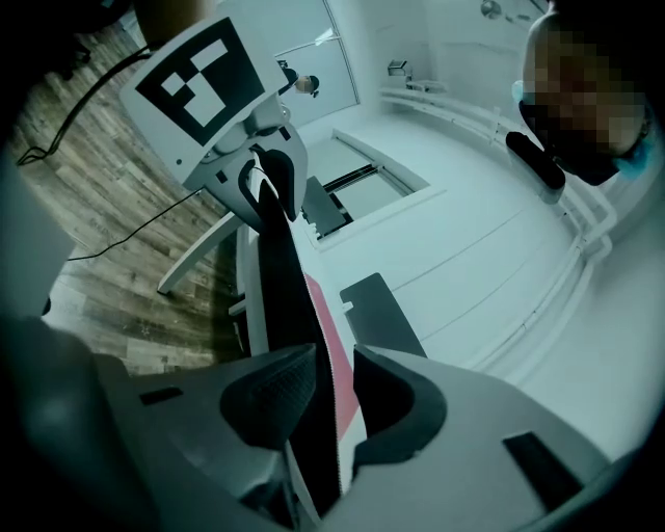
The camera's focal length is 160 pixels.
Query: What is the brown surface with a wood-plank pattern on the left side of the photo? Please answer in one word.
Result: Floor
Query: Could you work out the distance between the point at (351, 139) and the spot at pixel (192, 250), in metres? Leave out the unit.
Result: 2.53
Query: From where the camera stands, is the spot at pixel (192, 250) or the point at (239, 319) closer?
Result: spot at pixel (192, 250)
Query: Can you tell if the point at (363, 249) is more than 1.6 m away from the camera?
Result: No
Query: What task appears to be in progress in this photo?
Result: Two grippers appear to be holding a piece of fabric between them.
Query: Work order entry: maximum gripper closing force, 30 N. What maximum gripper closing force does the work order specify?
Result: 30 N
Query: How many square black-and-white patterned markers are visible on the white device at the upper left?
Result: One marker
